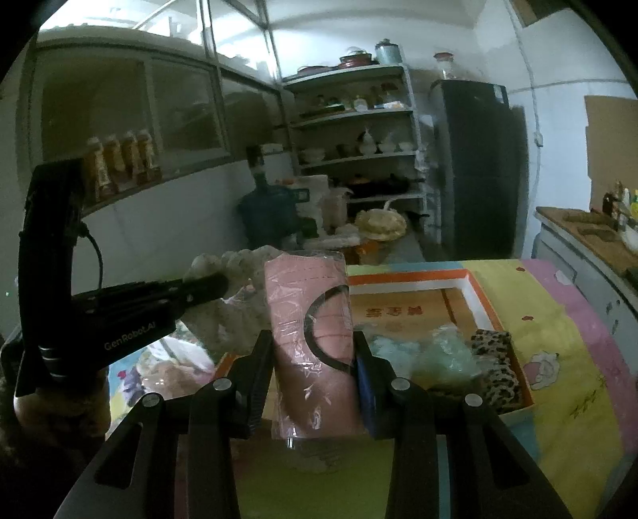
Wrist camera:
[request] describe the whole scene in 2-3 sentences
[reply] A black gripper in the foreground holds a pink plastic-wrapped item over a table with a bright patterned cover and an open cardboard box holding plastic bags and a spotted item. A second black device marked GenRobot is visible on the left. Behind are shelves of pots and bowls, a dark fridge, a counter with bottles and an interior window.
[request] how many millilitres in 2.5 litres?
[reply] 2500 mL
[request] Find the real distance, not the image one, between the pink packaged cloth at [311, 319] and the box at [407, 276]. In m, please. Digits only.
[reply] 0.26
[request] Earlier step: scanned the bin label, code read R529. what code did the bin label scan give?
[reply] R529
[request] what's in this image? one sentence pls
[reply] A black gripper holds a pink item in clear plastic wrap over a table with a colorful cloth, in a kitchen-like room.
